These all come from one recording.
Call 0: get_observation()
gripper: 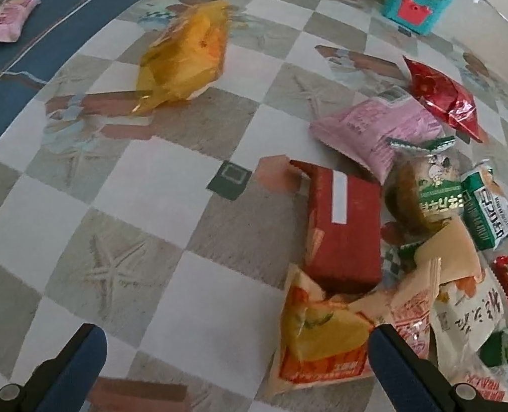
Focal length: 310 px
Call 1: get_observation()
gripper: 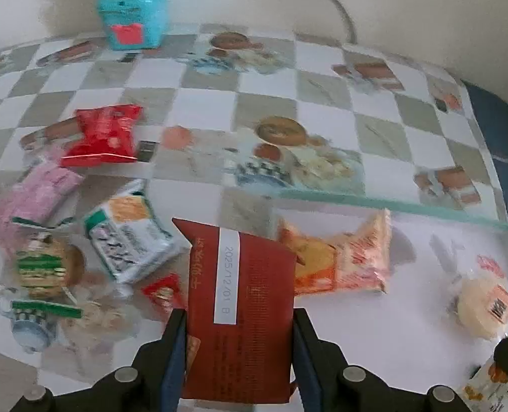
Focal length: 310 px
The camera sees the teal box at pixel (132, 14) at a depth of 0.30m.
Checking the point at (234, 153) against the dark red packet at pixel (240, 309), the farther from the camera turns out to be the point at (234, 153).
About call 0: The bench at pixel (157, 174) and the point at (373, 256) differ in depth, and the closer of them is the point at (373, 256).
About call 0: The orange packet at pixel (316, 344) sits 0.12m from the camera.
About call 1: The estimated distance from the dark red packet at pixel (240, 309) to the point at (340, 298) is 0.15m.
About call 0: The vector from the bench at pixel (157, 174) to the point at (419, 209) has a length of 0.17m.
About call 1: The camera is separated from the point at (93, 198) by 0.25m.
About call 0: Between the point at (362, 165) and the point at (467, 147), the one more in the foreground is the point at (362, 165).
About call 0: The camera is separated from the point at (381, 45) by 0.29m.
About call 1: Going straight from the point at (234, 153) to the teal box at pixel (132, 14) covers 0.23m.
